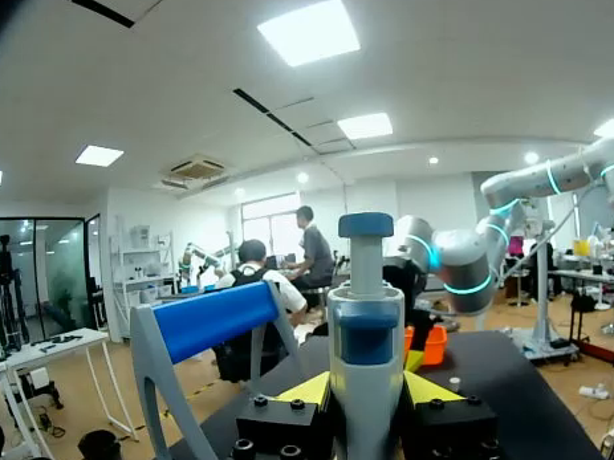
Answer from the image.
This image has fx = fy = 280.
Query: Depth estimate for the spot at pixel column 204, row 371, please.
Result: approximately 2.543 m
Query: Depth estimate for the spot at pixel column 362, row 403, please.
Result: approximately 0.073 m
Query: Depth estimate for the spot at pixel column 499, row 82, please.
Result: approximately 2.047 m
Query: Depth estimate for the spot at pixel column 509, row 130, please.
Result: approximately 3.064 m
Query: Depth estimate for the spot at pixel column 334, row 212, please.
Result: approximately 5.845 m
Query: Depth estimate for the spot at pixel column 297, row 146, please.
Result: approximately 3.957 m
